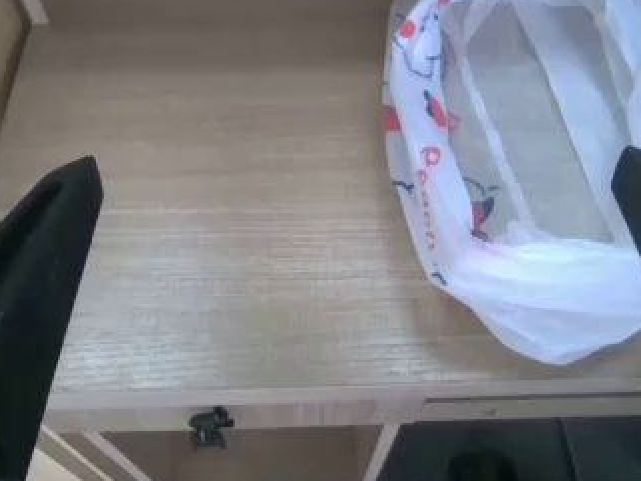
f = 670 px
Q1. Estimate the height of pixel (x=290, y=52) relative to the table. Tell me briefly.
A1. Pixel (x=290, y=52) is 0 centimetres above the table.

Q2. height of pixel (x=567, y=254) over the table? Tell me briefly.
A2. Pixel (x=567, y=254) is 9 centimetres above the table.

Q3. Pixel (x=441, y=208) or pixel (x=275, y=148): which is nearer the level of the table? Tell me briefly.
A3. Of pixel (x=441, y=208) and pixel (x=275, y=148), pixel (x=275, y=148) is lower.

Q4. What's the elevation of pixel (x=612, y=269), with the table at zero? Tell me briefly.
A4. Measured up from the table, pixel (x=612, y=269) is at 8 centimetres.

